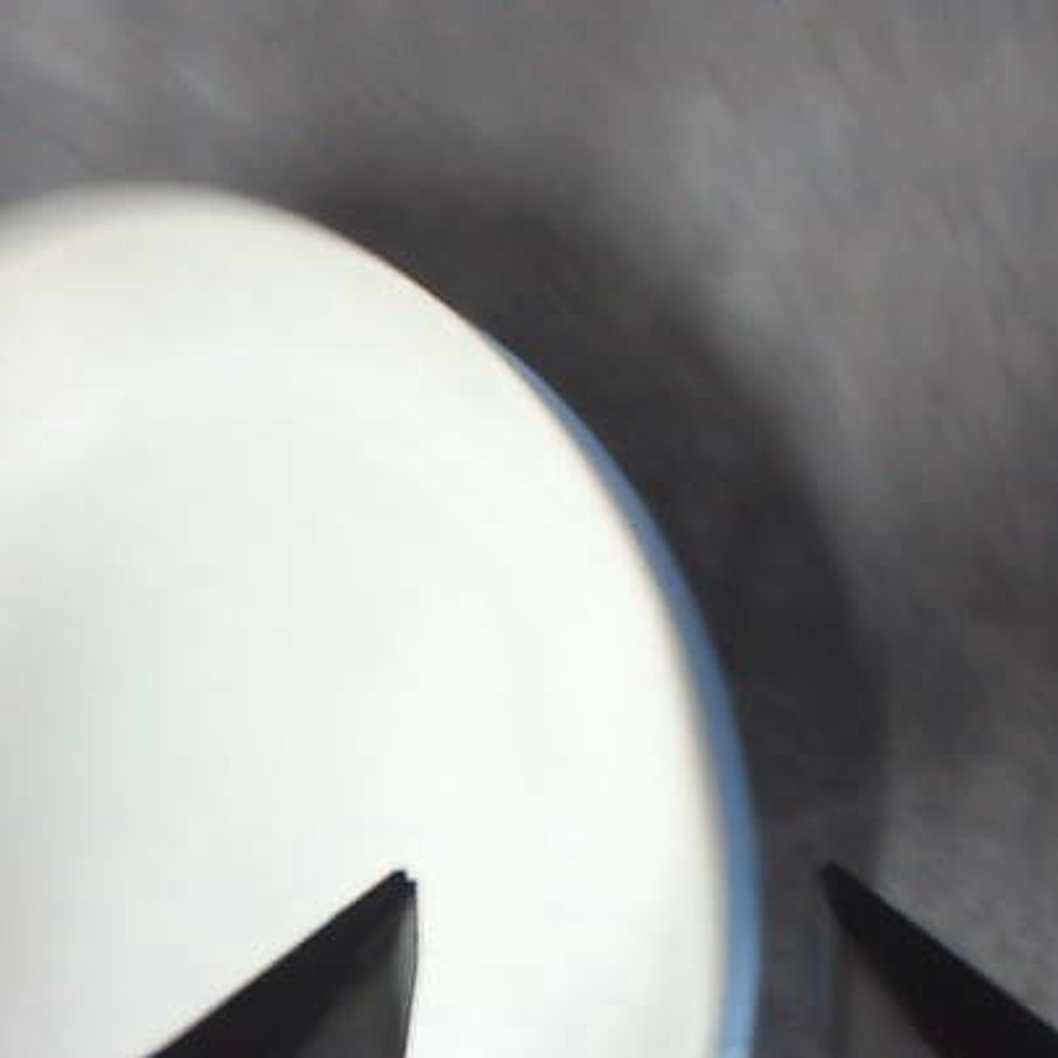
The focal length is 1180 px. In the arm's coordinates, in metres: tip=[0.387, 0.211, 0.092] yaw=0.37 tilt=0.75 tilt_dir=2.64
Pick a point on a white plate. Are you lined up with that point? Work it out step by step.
White plate: pixel (197, 737)
Where the gripper would land, going straight down: (748, 897)
Offset right in the image ≈ -0.111 m
Offset up in the image ≈ 0.025 m
Image right, in the arm's axes = (cos(yaw), sin(yaw)) = (cos(0.37), sin(0.37)) = (0.932, 0.362)
Image up, in the arm's axes = (-sin(yaw), cos(yaw)) = (-0.362, 0.932)
Move = offset right × image right + offset up × image up = -0.111 × (0.932, 0.362) + 0.025 × (-0.362, 0.932) = (-0.113, -0.017) m
Target = tip + move = (0.387, 0.211) + (-0.113, -0.017) = (0.274, 0.194) m
Distance to move = √((-0.113)² + (-0.017)²) = 0.114 m
Lined up (within 0.02 m)? 0.114 ≥ 0.02, so no
